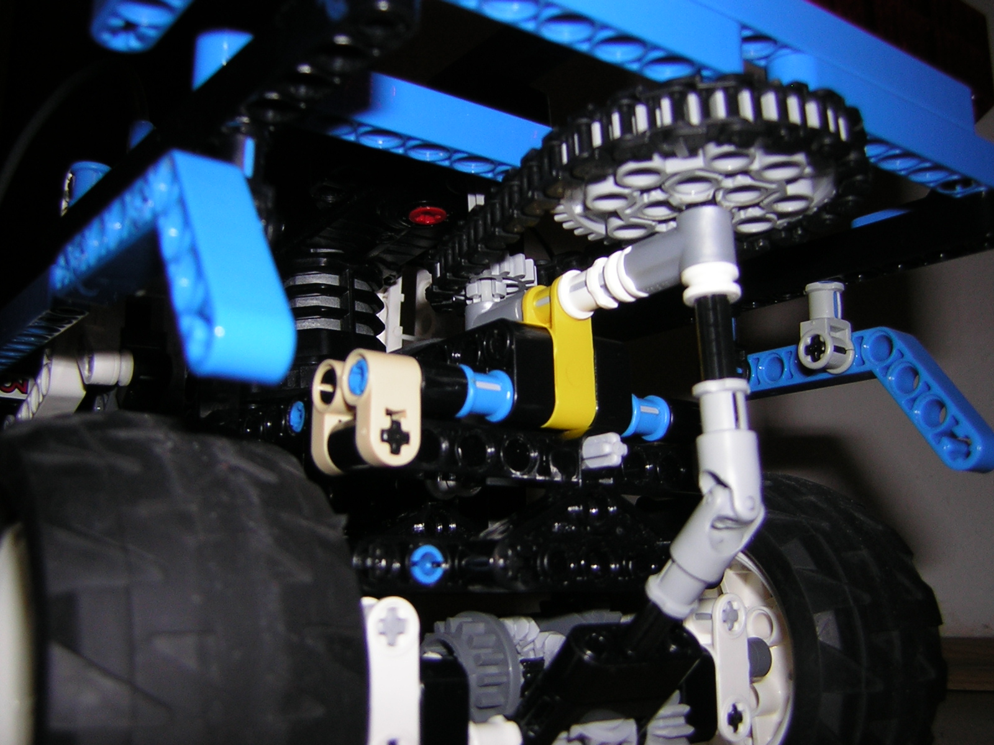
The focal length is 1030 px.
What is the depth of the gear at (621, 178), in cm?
15.6
